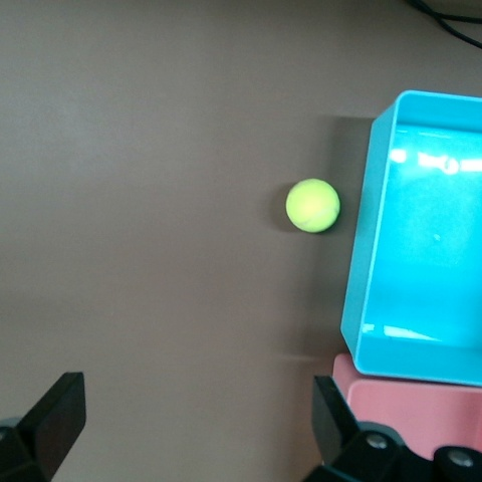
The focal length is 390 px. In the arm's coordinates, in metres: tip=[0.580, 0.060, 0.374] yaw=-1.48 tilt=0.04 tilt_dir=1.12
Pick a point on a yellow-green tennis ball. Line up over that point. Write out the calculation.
Yellow-green tennis ball: pixel (313, 205)
Going straight down, the gripper lands at: (225, 259)
Gap right in the image ≈ 0.108 m
Gap up in the image ≈ 0.074 m
Image right, in the arm's axes = (cos(yaw), sin(yaw)) = (cos(-1.48), sin(-1.48)) = (0.091, -0.996)
Image up, in the arm's axes = (-sin(yaw), cos(yaw)) = (0.996, 0.091)
Move = gap right * image right + gap up * image up = 0.108 * (0.091, -0.996) + 0.074 * (0.996, 0.091) = (0.084, -0.101) m
Goal = tip + move = (0.580, 0.060) + (0.084, -0.101) = (0.664, -0.041) m
Length of the move = sqrt(0.084^2 + (-0.101)^2) = 0.131 m
Lined up before the move (within 0.02 m)? 0.131 >= 0.02, so no
